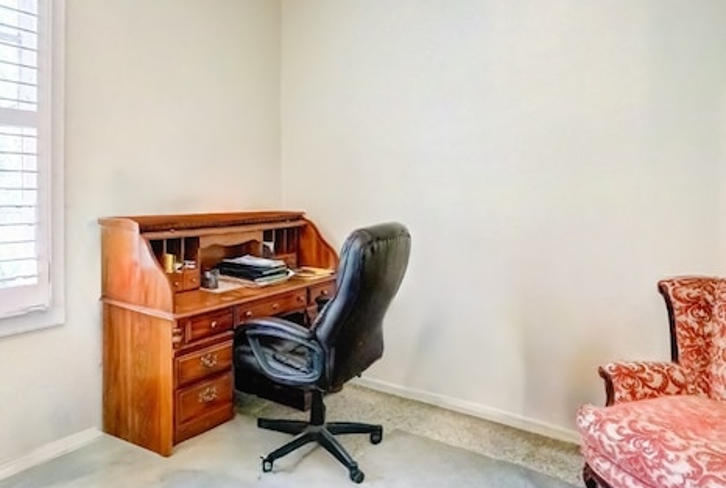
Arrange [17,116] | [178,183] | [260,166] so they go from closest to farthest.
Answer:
[17,116], [178,183], [260,166]

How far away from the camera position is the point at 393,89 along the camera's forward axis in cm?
318

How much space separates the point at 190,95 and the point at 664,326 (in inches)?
107

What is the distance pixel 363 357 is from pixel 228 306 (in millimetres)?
689

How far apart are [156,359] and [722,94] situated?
8.91 feet

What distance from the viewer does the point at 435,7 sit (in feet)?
9.82

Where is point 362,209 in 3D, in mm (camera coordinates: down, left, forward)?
(-223, 15, 3369)

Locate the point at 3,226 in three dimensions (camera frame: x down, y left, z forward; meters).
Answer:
(-0.07, 1.52, 2.08)

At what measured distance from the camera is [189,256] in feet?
9.01

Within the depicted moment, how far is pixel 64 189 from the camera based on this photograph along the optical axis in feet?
7.58

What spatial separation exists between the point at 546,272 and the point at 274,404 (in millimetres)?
1653

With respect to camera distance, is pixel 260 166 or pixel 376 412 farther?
pixel 260 166

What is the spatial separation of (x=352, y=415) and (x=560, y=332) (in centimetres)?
118

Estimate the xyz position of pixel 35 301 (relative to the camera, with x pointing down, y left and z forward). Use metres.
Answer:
(0.26, 1.46, 2.21)

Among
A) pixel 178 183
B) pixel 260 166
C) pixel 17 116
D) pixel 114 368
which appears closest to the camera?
pixel 17 116

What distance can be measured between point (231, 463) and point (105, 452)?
0.61 metres

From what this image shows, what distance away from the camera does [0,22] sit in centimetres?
201

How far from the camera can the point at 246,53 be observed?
334 cm

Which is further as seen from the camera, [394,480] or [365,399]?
[365,399]

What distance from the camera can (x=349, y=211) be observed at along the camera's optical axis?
342 cm

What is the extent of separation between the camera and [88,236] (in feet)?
7.99

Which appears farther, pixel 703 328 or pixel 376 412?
pixel 376 412

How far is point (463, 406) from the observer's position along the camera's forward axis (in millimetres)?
3062
